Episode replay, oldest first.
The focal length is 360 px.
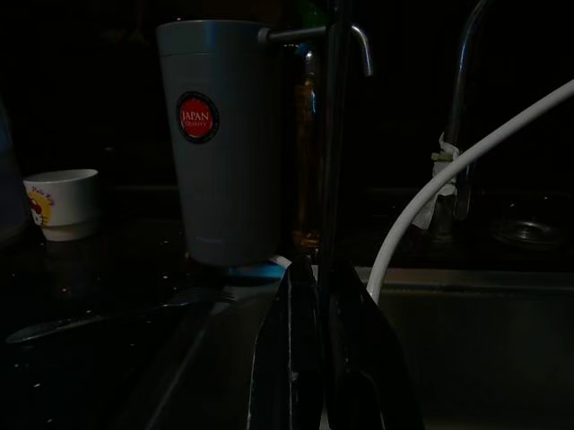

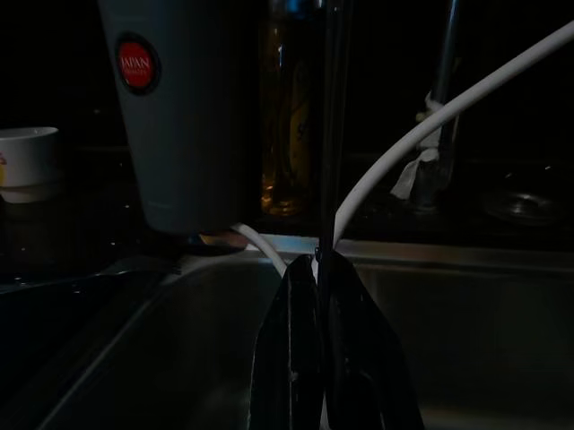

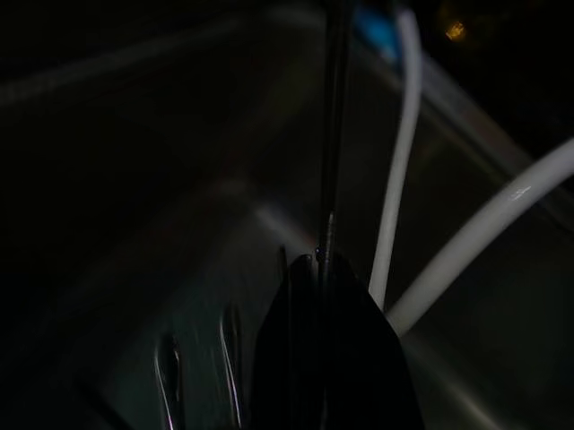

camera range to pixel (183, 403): 9.6 inches
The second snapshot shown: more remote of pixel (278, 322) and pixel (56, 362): pixel (56, 362)
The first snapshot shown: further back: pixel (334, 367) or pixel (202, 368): pixel (202, 368)
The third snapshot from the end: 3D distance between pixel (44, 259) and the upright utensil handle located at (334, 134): 18.0 inches
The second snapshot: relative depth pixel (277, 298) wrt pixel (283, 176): -11.9 inches
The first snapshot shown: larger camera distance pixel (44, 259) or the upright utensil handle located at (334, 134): pixel (44, 259)
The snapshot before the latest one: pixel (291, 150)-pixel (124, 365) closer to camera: pixel (124, 365)
